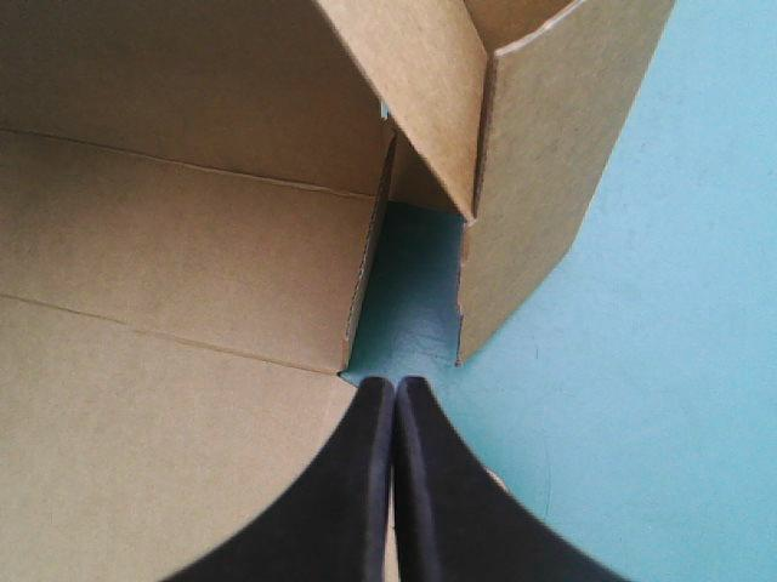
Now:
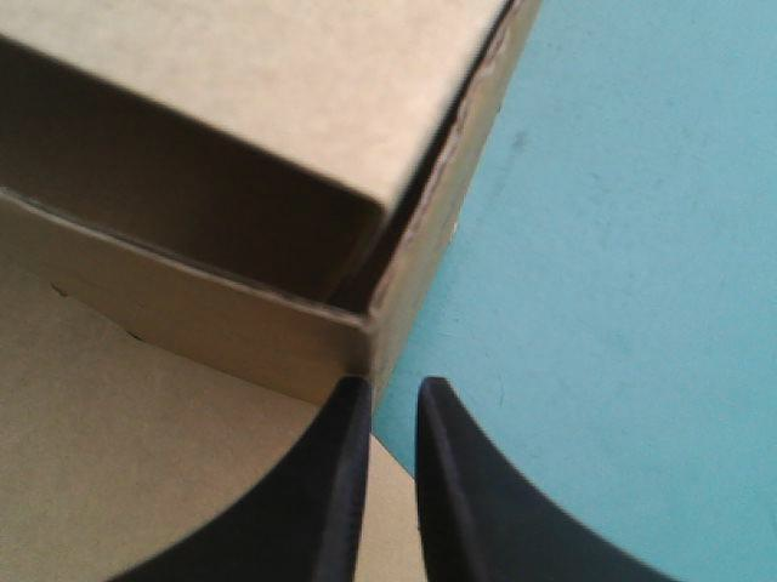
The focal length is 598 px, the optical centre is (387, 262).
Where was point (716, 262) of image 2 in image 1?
[704, 206]
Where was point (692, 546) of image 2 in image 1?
[712, 444]
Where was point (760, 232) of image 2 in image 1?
[740, 173]
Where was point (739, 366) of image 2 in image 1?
[735, 291]
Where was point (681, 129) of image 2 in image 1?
[658, 95]
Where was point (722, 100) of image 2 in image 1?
[692, 61]
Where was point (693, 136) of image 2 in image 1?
[670, 100]
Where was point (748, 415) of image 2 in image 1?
[747, 331]
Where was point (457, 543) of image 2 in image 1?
on the gripper
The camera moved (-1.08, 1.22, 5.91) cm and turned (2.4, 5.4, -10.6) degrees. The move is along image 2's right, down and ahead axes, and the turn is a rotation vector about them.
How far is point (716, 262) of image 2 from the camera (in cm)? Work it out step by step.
Same point in image 1: (704, 206)
Lens distortion: small
Corrected for the turn = (704, 206) rotated by (-2.4, -5.4, 10.6) degrees = (637, 284)
Parallax in x = 637 − 716 = -79 px
Pixels from centre = 637 − 387 = 250 px
Depth = (focal length × move right − pixels from centre × move ahead) / parallax = (598 × (-1.08) − 250 × 5.91) / (-79) = (-645.84 − 1477.5) / (-79) = -2123.34 / (-79) = 26.9 cm
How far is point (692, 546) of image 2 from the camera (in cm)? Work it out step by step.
Same point in image 1: (712, 444)
Lens distortion: small
Corrected for the turn = (712, 444) rotated by (-2.4, -5.4, 10.6) degrees = (608, 514)
Parallax in x = 608 − 692 = -84 px
Pixels from centre = 608 − 387 = 221 px
Depth = (focal length × move right − pixels from centre × move ahead) / parallax = (598 × (-1.08) − 221 × 5.91) / (-84) = (-645.84 − 1306.11) / (-84) = -1951.95 / (-84) = 23.2 cm
